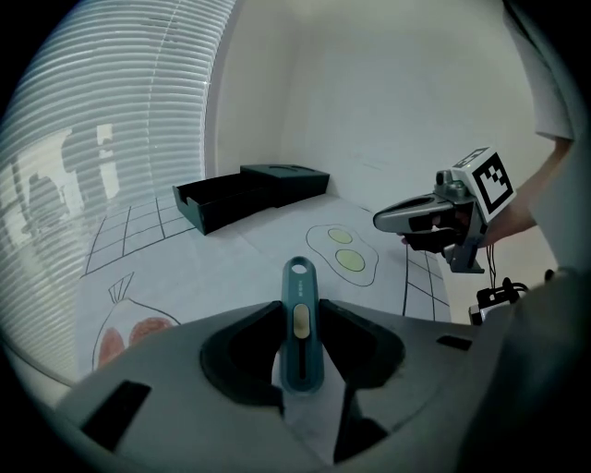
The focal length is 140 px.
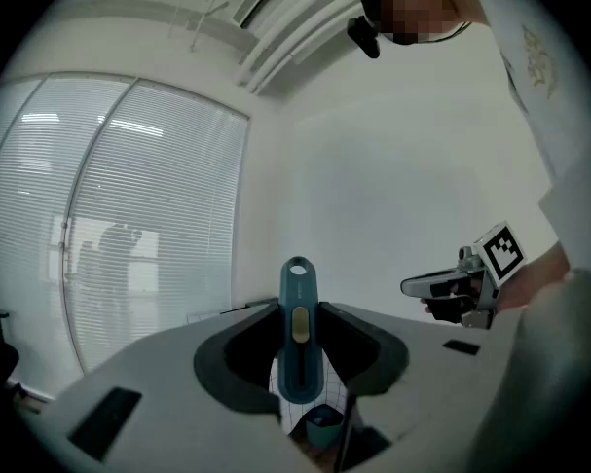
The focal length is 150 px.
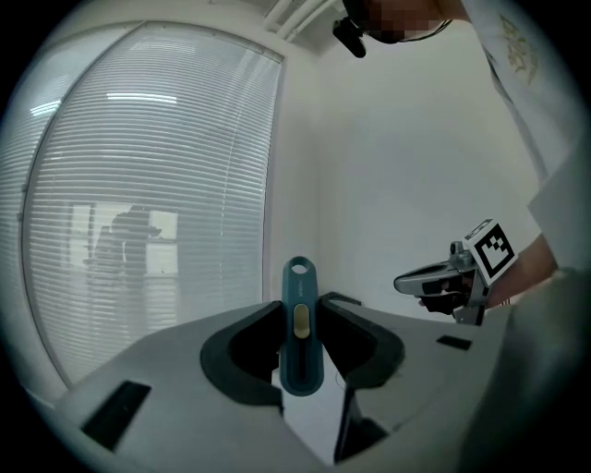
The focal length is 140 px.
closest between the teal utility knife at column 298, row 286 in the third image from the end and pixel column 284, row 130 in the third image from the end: teal utility knife at column 298, row 286 in the third image from the end
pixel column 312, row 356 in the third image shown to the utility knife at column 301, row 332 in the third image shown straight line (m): 0.019
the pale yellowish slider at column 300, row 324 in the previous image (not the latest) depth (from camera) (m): 0.090
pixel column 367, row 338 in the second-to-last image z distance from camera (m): 0.053
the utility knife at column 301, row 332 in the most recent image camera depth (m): 0.081
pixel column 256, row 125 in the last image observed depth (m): 0.503
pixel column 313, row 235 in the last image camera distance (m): 0.668
